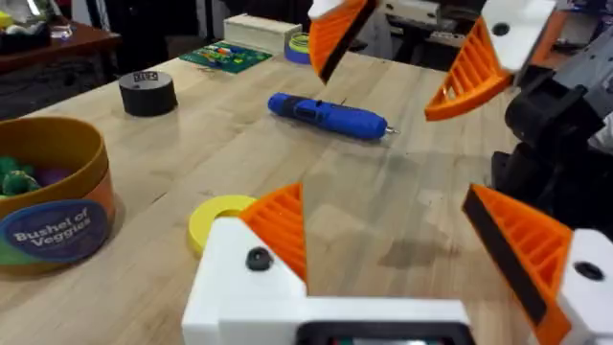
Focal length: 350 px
Which is nearest the camera out of the black tape roll and the yellow disc?

yellow disc

Quick one: is the black tape roll under 5 cm wide?

no

What is the distance between the bucket located at (57, 207) and the screwdriver located at (329, 114), measured point to point? (in centimeters) Number only.

39.1

